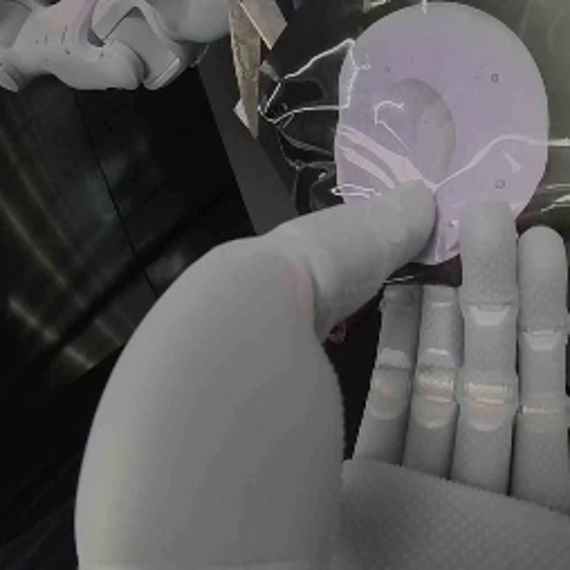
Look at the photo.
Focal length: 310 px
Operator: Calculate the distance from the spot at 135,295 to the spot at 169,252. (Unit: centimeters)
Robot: 19 cm
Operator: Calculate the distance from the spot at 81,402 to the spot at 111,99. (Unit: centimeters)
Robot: 96 cm
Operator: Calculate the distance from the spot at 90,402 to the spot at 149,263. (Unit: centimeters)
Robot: 57 cm
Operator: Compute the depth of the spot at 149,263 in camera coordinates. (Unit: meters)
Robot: 1.11 m
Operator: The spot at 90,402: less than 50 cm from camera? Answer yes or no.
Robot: no
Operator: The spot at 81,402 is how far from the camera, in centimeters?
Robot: 114 cm
